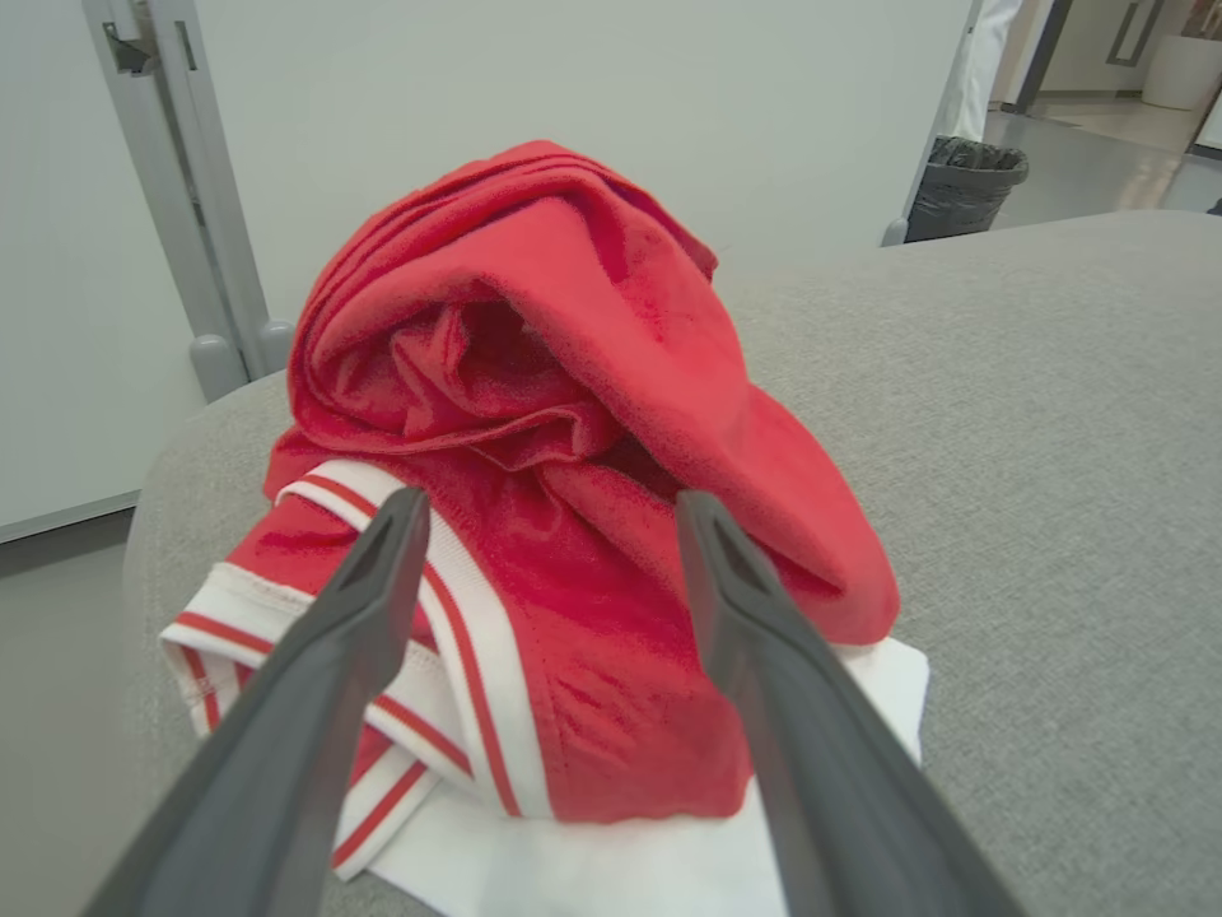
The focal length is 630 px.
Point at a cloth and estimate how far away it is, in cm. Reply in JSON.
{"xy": [514, 373], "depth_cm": 15.1}
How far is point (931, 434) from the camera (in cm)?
27.2
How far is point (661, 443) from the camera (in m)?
0.14
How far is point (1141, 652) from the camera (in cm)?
18.8
